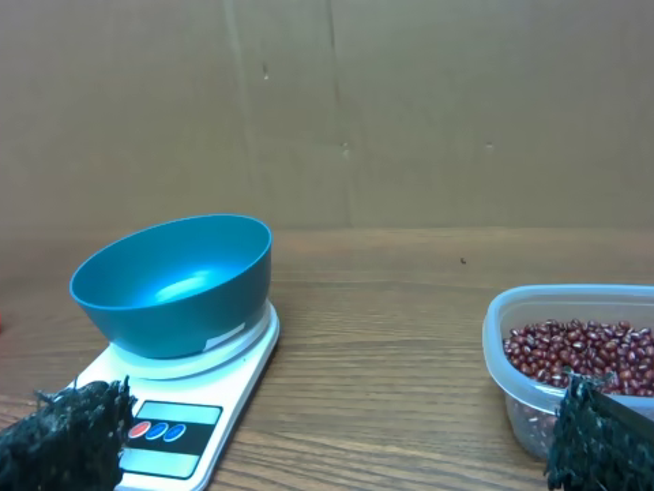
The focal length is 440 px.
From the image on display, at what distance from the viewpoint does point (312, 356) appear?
0.399 metres

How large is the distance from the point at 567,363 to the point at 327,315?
231mm

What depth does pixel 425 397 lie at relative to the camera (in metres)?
0.337

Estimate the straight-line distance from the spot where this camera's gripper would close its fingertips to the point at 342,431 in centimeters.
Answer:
24.5

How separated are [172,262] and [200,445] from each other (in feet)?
0.667

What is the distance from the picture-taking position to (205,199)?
0.704 m

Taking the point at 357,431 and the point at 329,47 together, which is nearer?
the point at 357,431

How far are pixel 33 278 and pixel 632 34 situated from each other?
0.809 meters

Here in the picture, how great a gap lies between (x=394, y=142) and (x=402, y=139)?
0.012 metres

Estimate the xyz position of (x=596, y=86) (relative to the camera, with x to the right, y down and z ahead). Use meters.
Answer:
(0.311, -0.183, 0.492)

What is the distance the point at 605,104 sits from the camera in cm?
49.6

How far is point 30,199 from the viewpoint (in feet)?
2.641

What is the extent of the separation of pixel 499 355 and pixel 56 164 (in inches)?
30.24

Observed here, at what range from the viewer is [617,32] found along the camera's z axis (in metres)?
0.465

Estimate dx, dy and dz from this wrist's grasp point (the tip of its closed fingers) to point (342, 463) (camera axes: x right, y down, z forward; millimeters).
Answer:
(7, 111, 201)

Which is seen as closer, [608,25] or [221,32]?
[608,25]

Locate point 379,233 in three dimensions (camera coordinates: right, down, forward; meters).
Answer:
(0.074, -0.016, 0.618)

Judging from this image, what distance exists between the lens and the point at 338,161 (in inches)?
24.35

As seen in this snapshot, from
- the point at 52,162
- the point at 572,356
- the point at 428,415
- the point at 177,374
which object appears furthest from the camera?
the point at 52,162

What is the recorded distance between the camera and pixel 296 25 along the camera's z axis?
1.834ft

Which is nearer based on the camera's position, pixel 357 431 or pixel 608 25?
pixel 357 431

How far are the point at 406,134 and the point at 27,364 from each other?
1.627ft

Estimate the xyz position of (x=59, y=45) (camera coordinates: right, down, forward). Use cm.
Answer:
(-39.3, -29.4, 66.1)

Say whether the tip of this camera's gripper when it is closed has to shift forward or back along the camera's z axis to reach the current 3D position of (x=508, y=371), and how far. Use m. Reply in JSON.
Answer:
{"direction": "forward", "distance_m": 0.156}

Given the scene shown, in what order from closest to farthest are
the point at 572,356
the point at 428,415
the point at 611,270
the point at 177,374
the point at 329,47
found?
the point at 572,356, the point at 428,415, the point at 177,374, the point at 611,270, the point at 329,47

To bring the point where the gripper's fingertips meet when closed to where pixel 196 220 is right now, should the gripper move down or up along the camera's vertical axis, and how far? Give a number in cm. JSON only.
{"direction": "up", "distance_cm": 6.0}

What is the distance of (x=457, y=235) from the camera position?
587 millimetres
